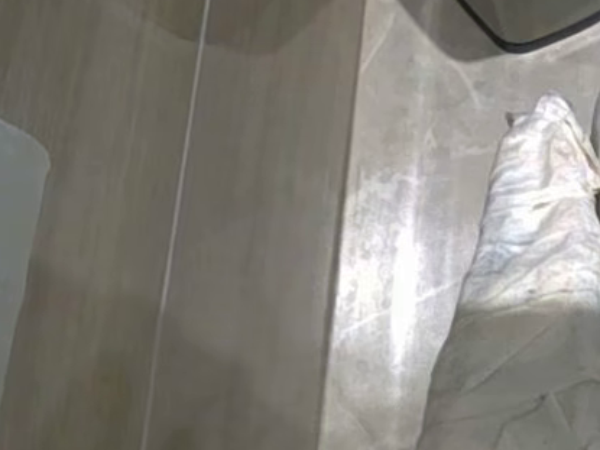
1. What's the distance from my viewpoint to the point at 234,405? Use cm.
roughly 55.5 cm
2. Is it the case that the point at 347,185 is closer to the camera than the point at 242,431? Answer yes or no.
no
3. Need depth of the point at 560,2 from the camera. Use cm.
roughly 65.9 cm
